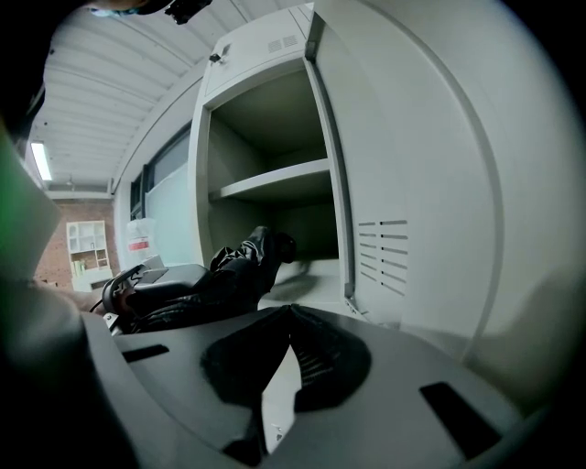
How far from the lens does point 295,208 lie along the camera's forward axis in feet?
1.892

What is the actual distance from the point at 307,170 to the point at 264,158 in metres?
0.445

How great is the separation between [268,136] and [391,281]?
0.505 m

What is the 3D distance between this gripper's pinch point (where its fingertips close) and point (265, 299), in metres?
0.123

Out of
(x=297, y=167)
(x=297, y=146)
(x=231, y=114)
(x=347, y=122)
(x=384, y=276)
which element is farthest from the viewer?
(x=297, y=146)

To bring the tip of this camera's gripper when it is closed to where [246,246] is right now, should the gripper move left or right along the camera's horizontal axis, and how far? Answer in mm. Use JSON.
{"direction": "left", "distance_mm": 61}

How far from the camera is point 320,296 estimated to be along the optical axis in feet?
0.645

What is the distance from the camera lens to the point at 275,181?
234 mm

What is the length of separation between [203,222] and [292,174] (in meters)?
0.186

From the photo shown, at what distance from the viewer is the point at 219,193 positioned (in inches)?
10.56

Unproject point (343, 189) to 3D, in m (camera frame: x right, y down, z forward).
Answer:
(0.063, -0.056, 0.162)

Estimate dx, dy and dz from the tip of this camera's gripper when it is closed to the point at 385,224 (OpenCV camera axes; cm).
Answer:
(8.2, -6.0, -0.7)

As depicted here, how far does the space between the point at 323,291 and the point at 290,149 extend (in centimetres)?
54.2

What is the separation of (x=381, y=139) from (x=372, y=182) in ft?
0.124

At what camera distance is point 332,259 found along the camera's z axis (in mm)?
410

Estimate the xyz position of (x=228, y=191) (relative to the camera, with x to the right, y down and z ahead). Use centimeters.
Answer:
(-13.4, -8.7, 26.4)

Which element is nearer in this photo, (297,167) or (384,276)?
(384,276)

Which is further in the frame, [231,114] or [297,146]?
[297,146]

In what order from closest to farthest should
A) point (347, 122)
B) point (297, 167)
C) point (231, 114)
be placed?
point (347, 122) → point (297, 167) → point (231, 114)

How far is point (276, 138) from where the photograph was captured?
0.427m

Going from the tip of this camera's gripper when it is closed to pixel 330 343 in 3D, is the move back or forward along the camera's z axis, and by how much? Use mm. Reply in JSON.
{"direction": "back", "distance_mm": 46}

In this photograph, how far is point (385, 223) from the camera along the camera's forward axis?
0.330 feet

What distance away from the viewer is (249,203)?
1.307 feet

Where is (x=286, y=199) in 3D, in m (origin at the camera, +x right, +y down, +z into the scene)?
(-0.022, -0.106, 0.414)

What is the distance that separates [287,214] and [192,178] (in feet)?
1.328

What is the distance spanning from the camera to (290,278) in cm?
29.8

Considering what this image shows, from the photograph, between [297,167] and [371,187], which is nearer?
[371,187]
